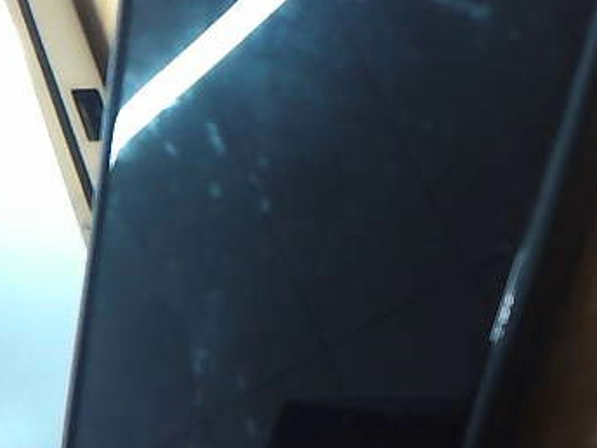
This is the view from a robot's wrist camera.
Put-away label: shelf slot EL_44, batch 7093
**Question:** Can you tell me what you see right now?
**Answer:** I see a tilted, dark, glossy screen up close, with a bright streak of reflected light and smudges on it, and a bright area with a beige edge to its left.

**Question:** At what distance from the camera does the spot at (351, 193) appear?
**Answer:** around 8.5 centimetres

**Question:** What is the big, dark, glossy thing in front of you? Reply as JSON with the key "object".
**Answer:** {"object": "screen"}

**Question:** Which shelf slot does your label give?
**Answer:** Slot EL_44

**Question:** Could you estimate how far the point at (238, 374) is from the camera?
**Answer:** around 10.4 centimetres

